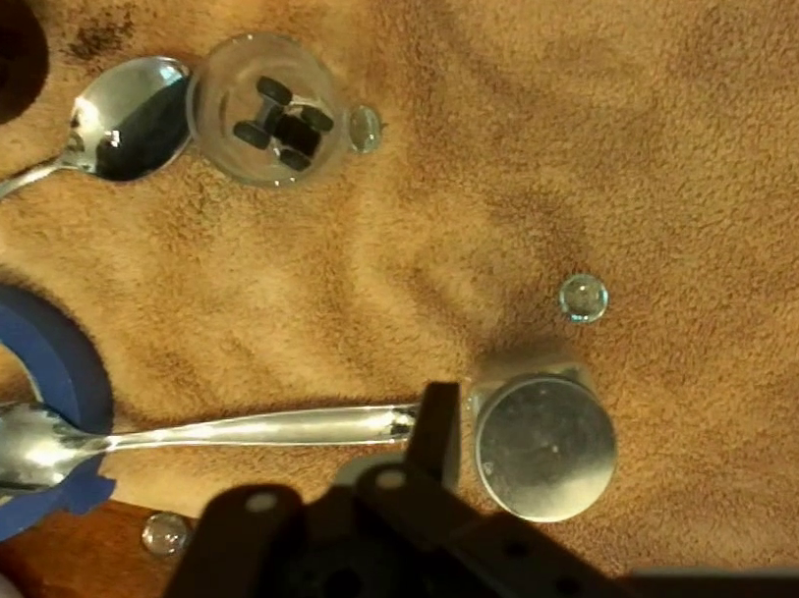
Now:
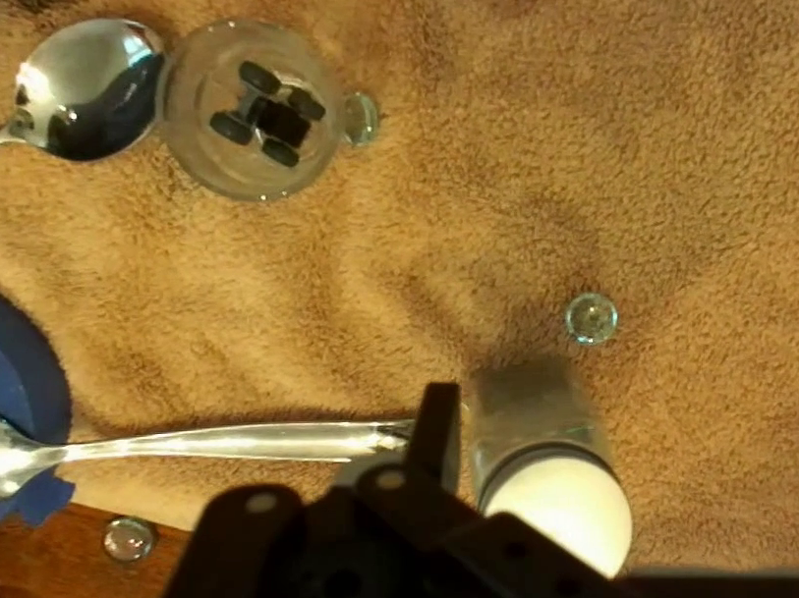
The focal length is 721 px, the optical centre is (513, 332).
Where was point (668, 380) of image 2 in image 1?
[662, 354]
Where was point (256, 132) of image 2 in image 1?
[272, 139]
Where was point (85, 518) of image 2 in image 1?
[124, 516]
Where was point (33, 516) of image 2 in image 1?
[78, 514]
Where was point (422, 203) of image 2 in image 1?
[422, 200]
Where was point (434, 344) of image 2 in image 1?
[440, 330]
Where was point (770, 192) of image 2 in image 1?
[739, 172]
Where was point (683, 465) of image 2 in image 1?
[683, 437]
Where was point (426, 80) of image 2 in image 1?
[420, 91]
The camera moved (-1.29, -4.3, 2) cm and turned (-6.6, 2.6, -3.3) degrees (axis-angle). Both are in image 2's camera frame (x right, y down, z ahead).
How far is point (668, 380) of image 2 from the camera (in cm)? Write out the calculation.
Match in image 1: (662, 354)
Lens distortion: small
Without the rotation = (662, 354) rotated by (6.6, -2.6, 3.3) degrees = (629, 279)
Parallax in y = 279 - 380 = -101 px
Pixels from centre = 279 - 332 = -53 px
Depth = (focal length · move down - pixels from centre · move ahead) / parallax = (721 · (-4.3) - (-53) · 2) / (-101) = (-3100.3 - (-106)) / (-101) = -2994.3 / (-101) = 29.6 cm
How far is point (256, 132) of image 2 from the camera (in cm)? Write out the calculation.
Match in image 1: (272, 139)
Lens distortion: small
Without the rotation = (272, 139) rotated by (6.6, -2.6, 3.3) degrees = (239, 27)
Parallax in y = 27 - 132 = -105 px
Pixels from centre = 27 - 332 = -305 px
Depth = (focal length · move down - pixels from centre · move ahead) / parallax = (721 · (-4.3) - (-305) · 2) / (-105) = (-3100.3 - (-610)) / (-105) = -2490.3 / (-105) = 23.7 cm
